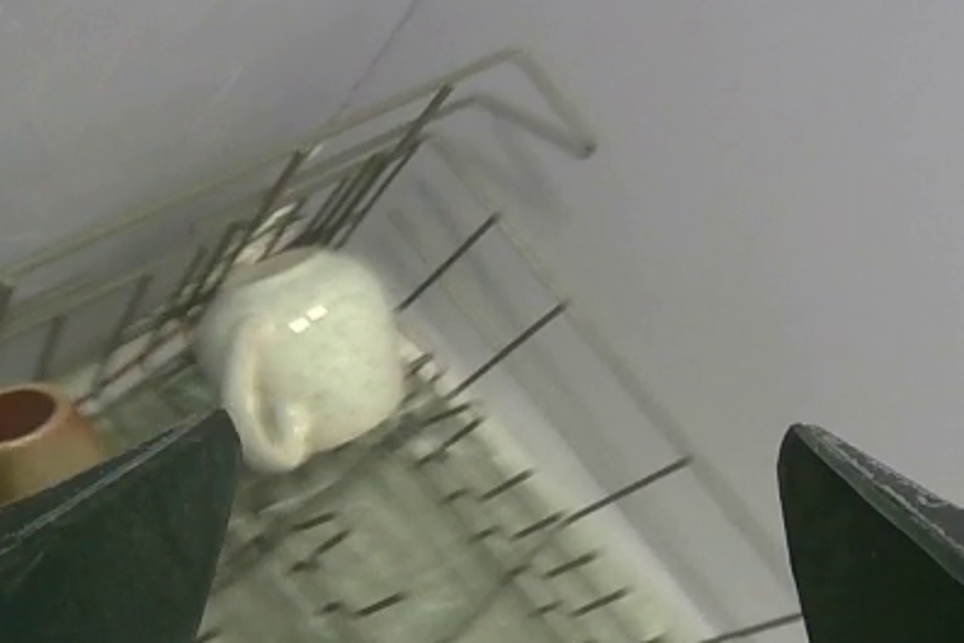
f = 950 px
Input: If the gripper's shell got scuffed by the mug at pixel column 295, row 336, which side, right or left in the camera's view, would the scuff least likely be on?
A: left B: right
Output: B
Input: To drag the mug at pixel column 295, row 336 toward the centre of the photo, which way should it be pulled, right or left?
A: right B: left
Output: A
